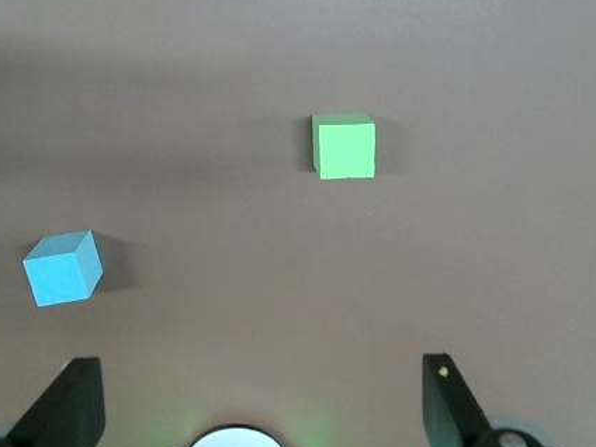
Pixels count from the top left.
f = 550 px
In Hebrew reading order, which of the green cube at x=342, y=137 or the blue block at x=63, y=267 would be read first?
the green cube
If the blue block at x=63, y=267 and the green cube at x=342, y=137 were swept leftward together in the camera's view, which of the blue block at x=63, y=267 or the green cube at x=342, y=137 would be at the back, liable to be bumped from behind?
the green cube
